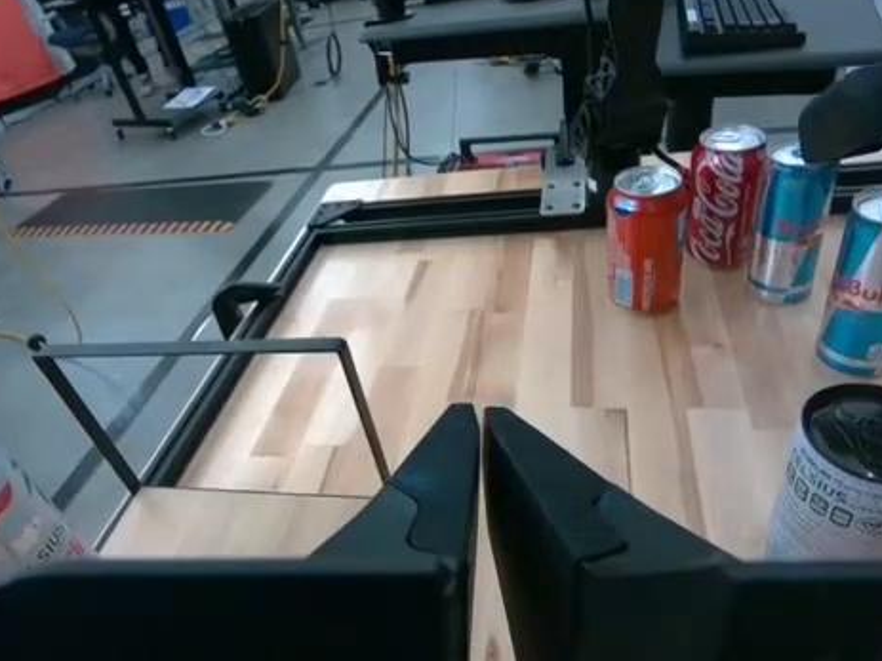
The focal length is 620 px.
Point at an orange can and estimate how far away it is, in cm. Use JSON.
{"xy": [648, 197], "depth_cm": 50.0}
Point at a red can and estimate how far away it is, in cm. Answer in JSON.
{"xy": [728, 172], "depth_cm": 54.2}
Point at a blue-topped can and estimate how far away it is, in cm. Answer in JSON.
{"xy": [791, 214], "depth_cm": 49.4}
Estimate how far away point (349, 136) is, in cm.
362.3
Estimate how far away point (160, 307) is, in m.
2.464
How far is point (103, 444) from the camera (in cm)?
42.2
